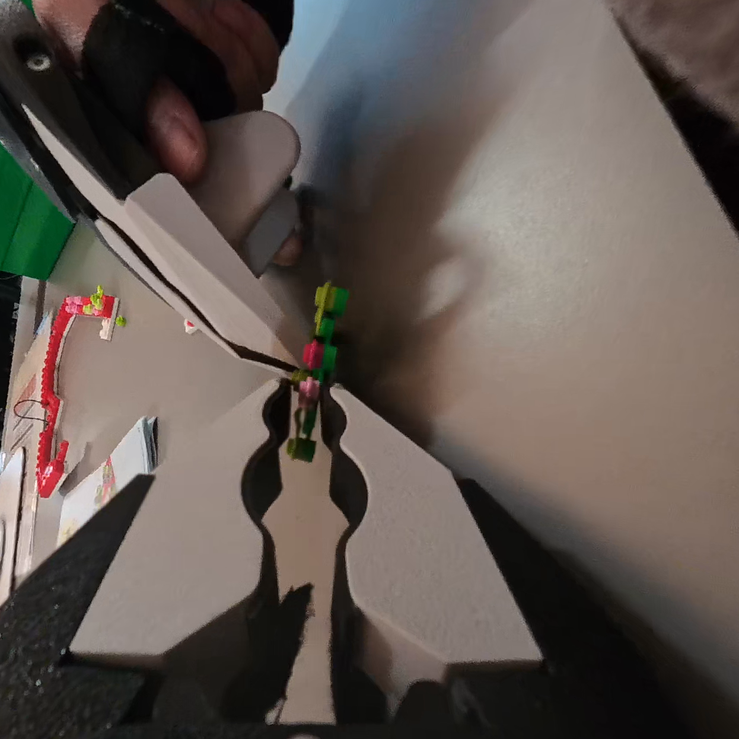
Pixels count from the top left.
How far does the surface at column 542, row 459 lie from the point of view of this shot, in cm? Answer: Close to 11.0cm.
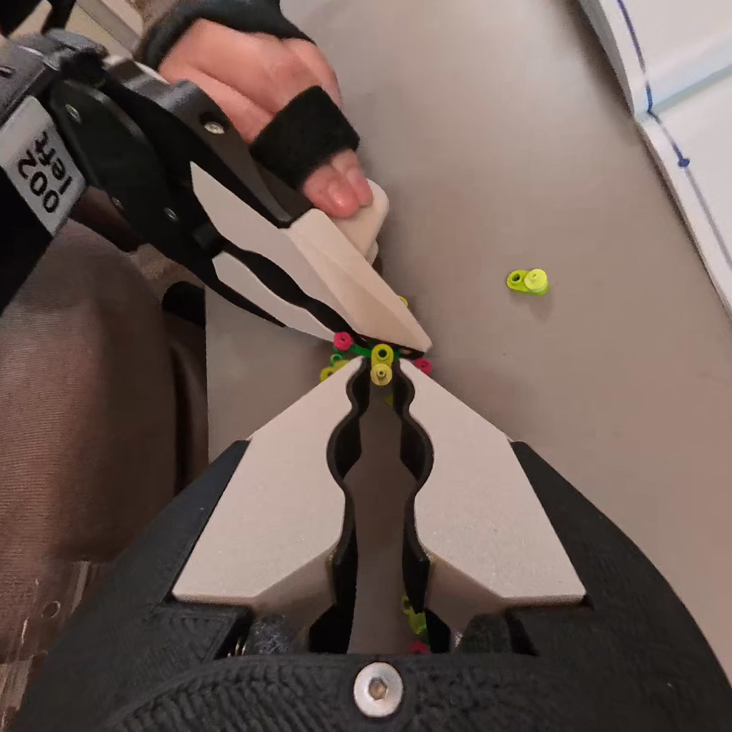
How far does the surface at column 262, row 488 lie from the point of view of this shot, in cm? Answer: Close to 8.3cm.
